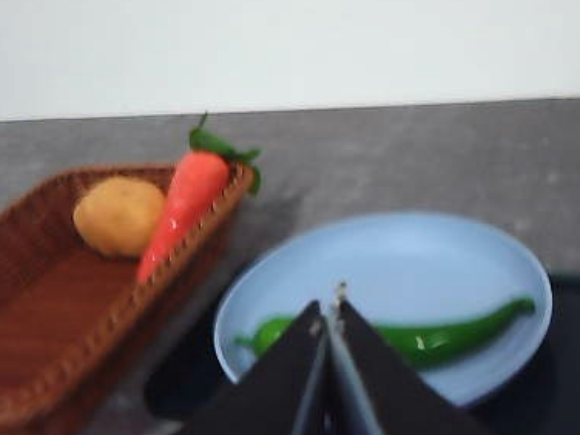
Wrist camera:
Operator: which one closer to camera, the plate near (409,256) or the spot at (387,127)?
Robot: plate near (409,256)
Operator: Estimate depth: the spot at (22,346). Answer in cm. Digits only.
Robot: 46.9
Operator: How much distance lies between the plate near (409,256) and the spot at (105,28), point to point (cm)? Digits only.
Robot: 56.0
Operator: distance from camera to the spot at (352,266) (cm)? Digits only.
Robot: 47.4
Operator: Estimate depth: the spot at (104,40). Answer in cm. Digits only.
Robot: 87.0
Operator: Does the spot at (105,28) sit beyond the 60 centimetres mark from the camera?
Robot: Yes
